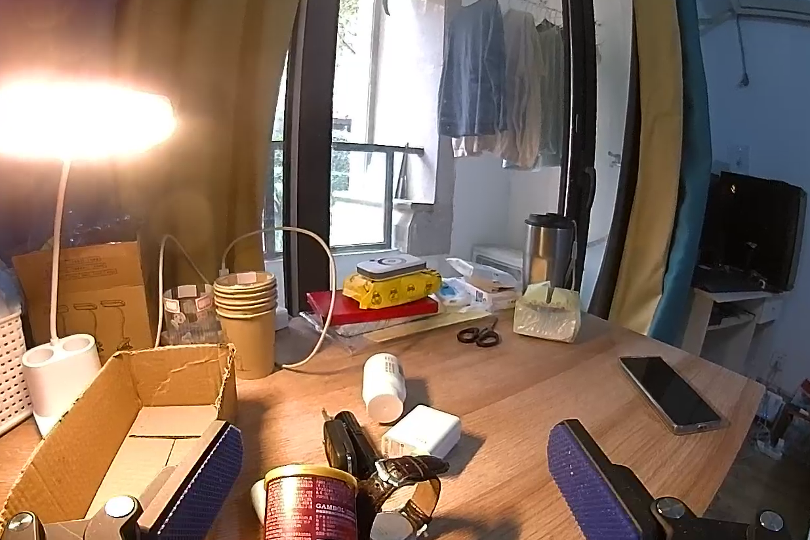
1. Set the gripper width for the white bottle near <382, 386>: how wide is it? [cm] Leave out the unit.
4.1
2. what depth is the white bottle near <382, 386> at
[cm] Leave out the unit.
37.2
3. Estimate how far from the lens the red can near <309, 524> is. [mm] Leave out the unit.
186
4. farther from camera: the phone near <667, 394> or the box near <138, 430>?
phone
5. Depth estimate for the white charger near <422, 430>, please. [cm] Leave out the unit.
32.6
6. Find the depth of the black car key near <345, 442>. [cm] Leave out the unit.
29.2
